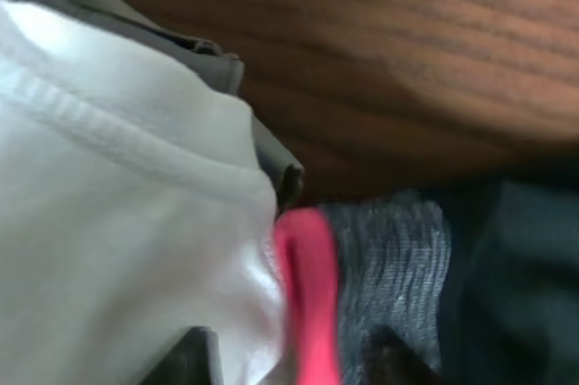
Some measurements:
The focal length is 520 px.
fingertip aim correction toward the white garment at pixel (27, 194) (centimetres): left 4 / up 3
estimated depth of the white garment (centimetres): 9
